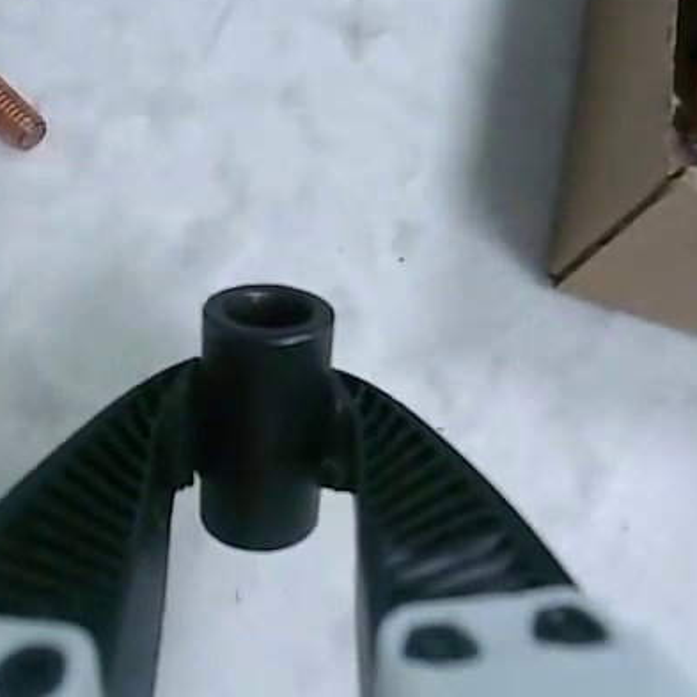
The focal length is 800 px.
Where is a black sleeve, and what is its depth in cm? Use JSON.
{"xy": [266, 421], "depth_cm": 11.4}
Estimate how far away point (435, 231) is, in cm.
18.3
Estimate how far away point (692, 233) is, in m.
0.145
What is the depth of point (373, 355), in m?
0.170
